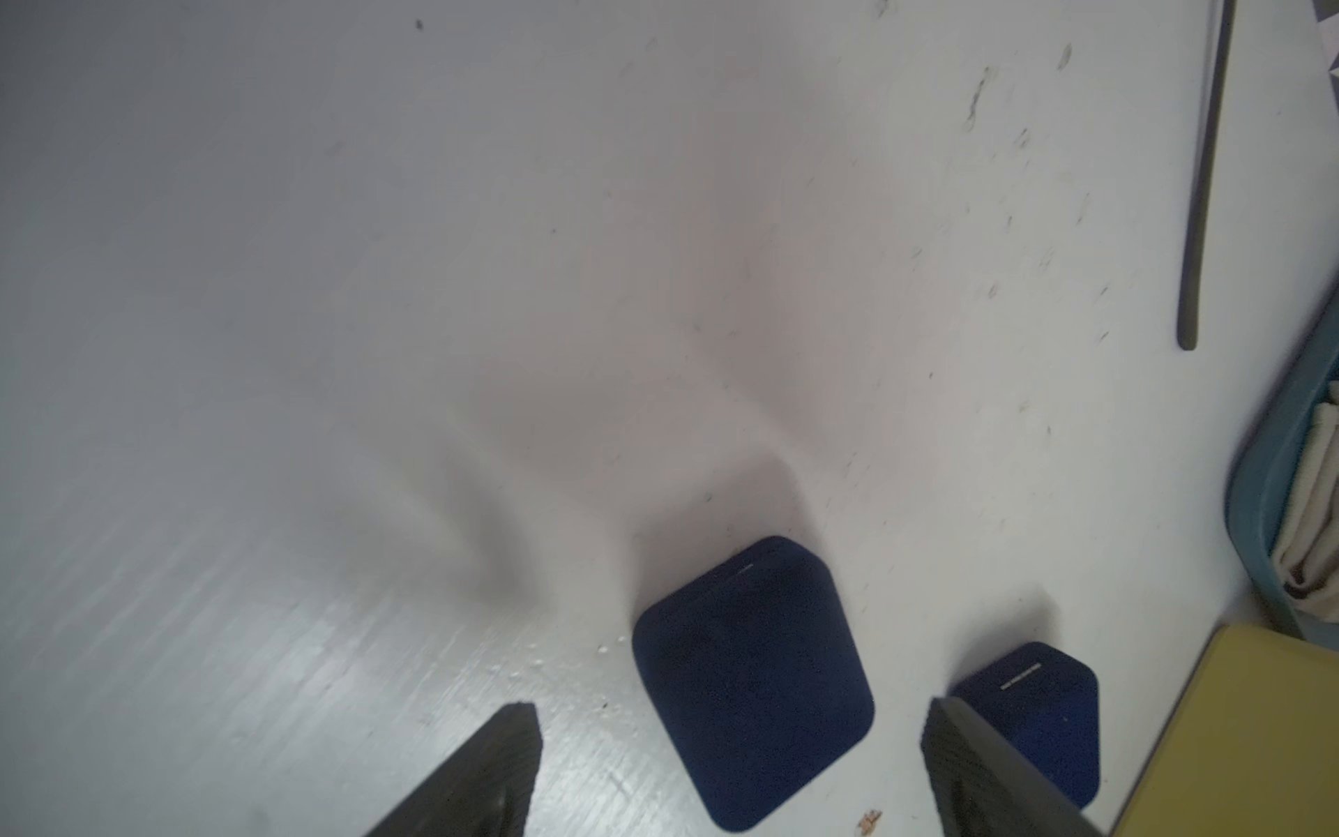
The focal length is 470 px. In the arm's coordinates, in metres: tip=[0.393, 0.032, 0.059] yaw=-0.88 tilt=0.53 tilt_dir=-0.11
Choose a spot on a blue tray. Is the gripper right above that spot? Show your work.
Blue tray: at (1262, 478)
Spot straight below the gripper: (673, 656)
Offset right in the picture ≈ 0.290 m
Offset up in the picture ≈ 0.025 m
Picture right, in the arm's axes = (cos(yaw), sin(yaw)) = (cos(-0.88), sin(-0.88)) = (0.637, -0.771)
Picture up, in the arm's axes = (-sin(yaw), cos(yaw)) = (0.771, 0.637)
Move = offset right × picture right + offset up × picture up = 0.290 × (0.637, -0.771) + 0.025 × (0.771, 0.637) = (0.204, -0.208) m
Goal = tip + move = (0.393, 0.032) + (0.204, -0.208) = (0.597, -0.176) m
Distance to move = √(0.204² + (-0.208)²) = 0.291 m
Lined up (within 0.02 m)? 0.291 ≥ 0.02, so no
